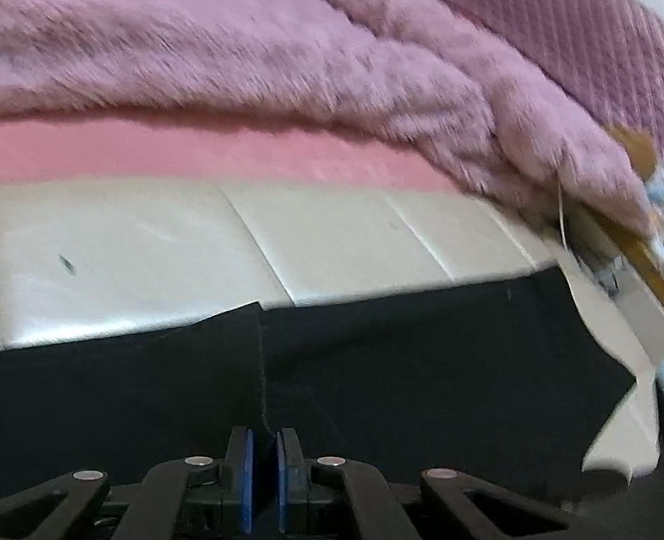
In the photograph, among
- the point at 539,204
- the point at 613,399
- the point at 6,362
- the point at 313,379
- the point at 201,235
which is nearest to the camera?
the point at 6,362

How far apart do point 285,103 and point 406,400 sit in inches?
13.07

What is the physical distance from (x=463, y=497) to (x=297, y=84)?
0.493m

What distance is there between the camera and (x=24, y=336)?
0.246 meters

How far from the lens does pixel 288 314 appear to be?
317 millimetres

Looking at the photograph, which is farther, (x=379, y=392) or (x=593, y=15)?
(x=593, y=15)

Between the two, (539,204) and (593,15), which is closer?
(539,204)

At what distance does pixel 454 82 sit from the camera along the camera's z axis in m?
0.650

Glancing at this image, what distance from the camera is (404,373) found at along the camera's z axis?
34.5 cm

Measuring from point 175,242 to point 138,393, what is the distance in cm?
14.9

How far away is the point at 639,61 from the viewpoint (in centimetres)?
120.8

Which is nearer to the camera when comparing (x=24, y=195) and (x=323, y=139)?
(x=24, y=195)

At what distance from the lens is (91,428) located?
0.212 m

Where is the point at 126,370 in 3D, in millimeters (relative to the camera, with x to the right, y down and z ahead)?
(-104, 50, 239)

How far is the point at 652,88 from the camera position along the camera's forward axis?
3.889 ft

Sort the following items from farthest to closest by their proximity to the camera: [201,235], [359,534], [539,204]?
[539,204]
[201,235]
[359,534]

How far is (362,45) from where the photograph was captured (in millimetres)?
608

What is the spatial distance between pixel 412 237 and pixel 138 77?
1.004 ft

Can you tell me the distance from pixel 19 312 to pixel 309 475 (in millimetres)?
233

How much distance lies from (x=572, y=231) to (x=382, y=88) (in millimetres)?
444

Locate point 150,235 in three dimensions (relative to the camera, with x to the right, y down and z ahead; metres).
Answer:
(-0.130, -0.026, 0.349)

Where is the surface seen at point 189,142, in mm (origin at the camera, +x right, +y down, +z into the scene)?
(-128, -119, 444)

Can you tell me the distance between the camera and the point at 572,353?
479 millimetres
